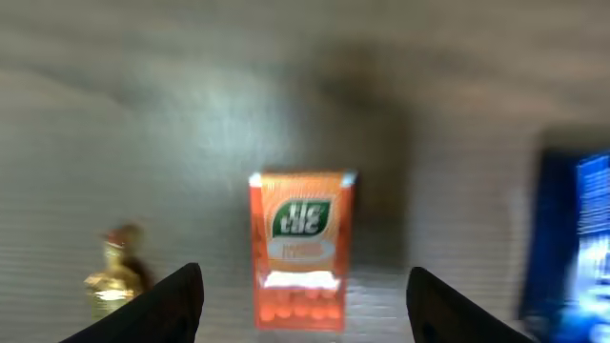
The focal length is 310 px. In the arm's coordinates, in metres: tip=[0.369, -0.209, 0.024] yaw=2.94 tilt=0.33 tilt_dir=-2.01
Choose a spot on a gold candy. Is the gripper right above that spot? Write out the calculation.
Gold candy: pixel (117, 280)
Where the gripper would land: (298, 259)
Gap right in the picture: about -0.074 m
Gap up in the picture: about -0.013 m
Picture right, in the arm's axes = (cos(yaw), sin(yaw)) = (cos(2.94), sin(2.94)) = (-0.980, 0.200)
Picture up, in the arm's axes = (-sin(yaw), cos(yaw)) = (-0.200, -0.980)
Move = gap right * picture right + gap up * picture up = -0.074 * (-0.980, 0.200) + (-0.013) * (-0.200, -0.980) = (0.075, -0.002) m
New position = tip + move = (0.369, -0.209) + (0.075, -0.002) = (0.444, -0.211) m
Distance to move = sqrt(0.075^2 + (-0.002)^2) = 0.075 m
Lined up (within 0.02 m)? 0.075 >= 0.02, so no
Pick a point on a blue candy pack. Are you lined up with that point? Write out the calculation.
Blue candy pack: pixel (572, 237)
Where the gripper would land: (298, 259)
Gap right in the picture: about 0.091 m
Gap up in the picture: about 0.014 m
Picture right, in the arm's axes = (cos(yaw), sin(yaw)) = (cos(2.94), sin(2.94)) = (-0.980, 0.200)
Picture up, in the arm's axes = (-sin(yaw), cos(yaw)) = (-0.200, -0.980)
Move = gap right * picture right + gap up * picture up = 0.091 * (-0.980, 0.200) + 0.014 * (-0.200, -0.980) = (-0.092, 0.004) m
New position = tip + move = (0.369, -0.209) + (-0.092, 0.004) = (0.277, -0.205) m
Distance to move = sqrt((-0.092)^2 + 0.004^2) = 0.092 m
Lined up (within 0.02 m)? 0.092 >= 0.02, so no
